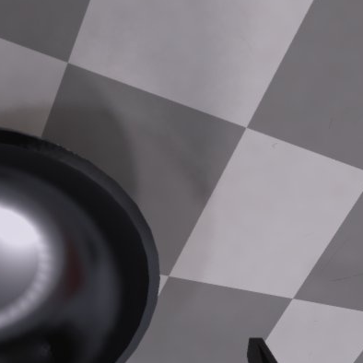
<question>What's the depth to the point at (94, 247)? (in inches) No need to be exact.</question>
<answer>5 in</answer>
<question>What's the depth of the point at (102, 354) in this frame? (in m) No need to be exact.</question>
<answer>0.14 m</answer>
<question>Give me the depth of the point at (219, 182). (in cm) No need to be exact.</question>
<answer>15 cm</answer>
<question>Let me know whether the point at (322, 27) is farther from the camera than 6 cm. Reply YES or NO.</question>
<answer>YES</answer>
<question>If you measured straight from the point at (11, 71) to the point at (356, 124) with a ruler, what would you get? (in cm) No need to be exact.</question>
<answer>11 cm</answer>
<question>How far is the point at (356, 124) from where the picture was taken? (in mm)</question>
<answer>161 mm</answer>
